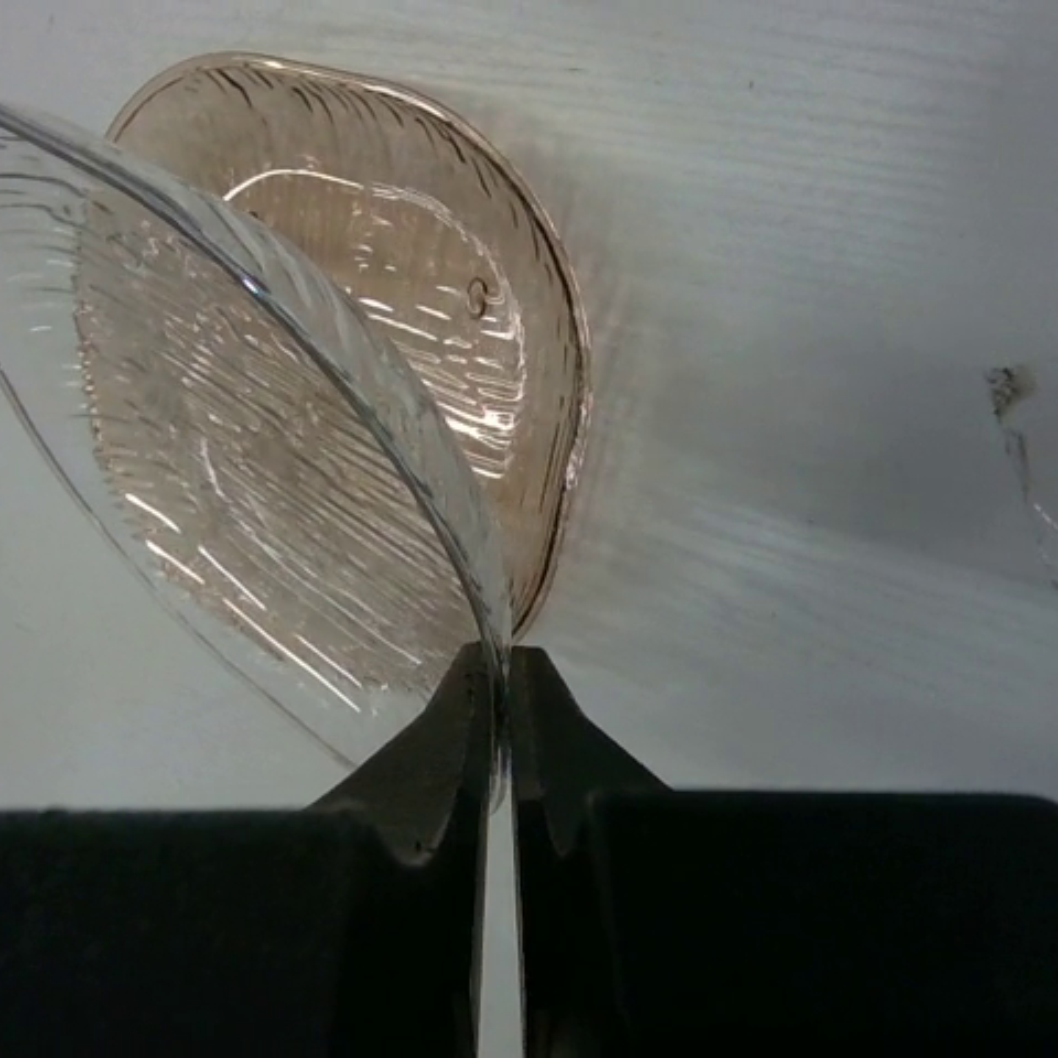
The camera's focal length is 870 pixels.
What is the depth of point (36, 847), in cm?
3.3
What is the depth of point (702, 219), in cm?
16.4
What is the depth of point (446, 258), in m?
0.184
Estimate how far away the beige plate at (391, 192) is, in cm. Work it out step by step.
Actual size ~ 12.0 cm
Edge pixels: (228, 54), (576, 473)
Size in pixels = sqrt((576 - 228)**2 + (473 - 54)**2) = 545 px
Distance from the camera = focal length * actual size / size in pixels = 870 * 12.0 / 545 = 19.2 cm
